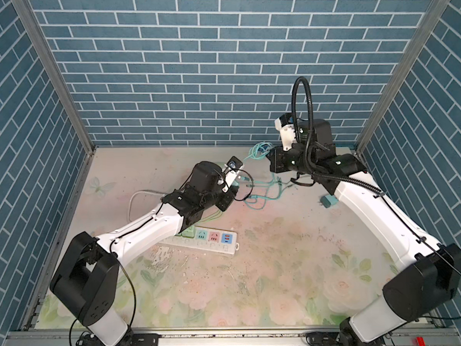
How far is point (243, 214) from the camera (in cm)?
102.9
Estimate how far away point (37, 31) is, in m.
0.875
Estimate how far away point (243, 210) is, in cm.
103.3
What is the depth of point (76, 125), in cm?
117.1
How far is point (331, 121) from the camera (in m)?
1.182
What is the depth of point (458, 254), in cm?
44.0
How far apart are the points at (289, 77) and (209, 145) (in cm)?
44.4
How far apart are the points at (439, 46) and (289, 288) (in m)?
0.848
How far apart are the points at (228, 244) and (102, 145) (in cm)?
75.1
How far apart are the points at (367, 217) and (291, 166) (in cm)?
22.6
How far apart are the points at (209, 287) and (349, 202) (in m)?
0.508
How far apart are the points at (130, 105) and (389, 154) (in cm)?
101.7
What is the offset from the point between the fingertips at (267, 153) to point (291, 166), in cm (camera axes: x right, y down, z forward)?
3.6, 3.8, -12.1
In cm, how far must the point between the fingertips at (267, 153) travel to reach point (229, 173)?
15.3
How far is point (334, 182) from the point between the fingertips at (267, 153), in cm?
28.2
